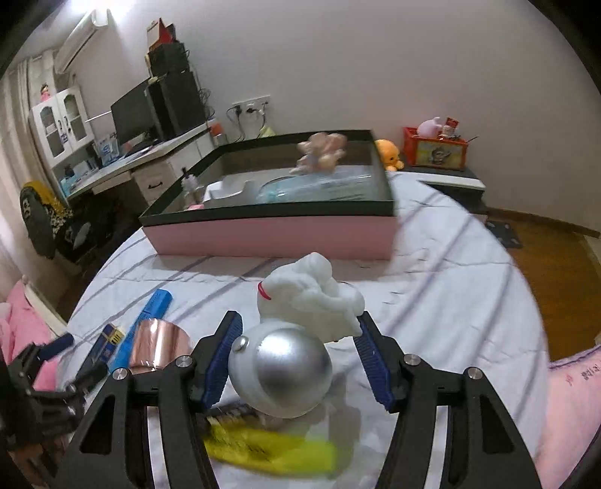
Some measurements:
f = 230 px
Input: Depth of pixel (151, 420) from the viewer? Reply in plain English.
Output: Roughly 0.115m.
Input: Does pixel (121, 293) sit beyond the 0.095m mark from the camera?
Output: Yep.
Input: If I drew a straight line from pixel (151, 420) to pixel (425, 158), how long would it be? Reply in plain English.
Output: Around 1.253m.
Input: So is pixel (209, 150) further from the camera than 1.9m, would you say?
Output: Nope.
